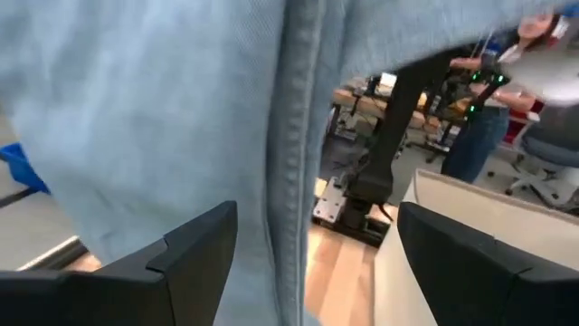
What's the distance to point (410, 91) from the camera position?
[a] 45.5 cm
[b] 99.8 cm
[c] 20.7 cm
a
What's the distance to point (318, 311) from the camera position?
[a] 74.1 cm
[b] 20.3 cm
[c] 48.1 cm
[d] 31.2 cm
c
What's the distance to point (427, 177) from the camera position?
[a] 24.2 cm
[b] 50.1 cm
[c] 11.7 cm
b
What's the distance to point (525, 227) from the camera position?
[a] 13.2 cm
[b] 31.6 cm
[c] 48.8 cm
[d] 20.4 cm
c
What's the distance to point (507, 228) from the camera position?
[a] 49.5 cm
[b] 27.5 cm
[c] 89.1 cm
a
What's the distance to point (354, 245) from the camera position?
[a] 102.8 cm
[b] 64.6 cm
b
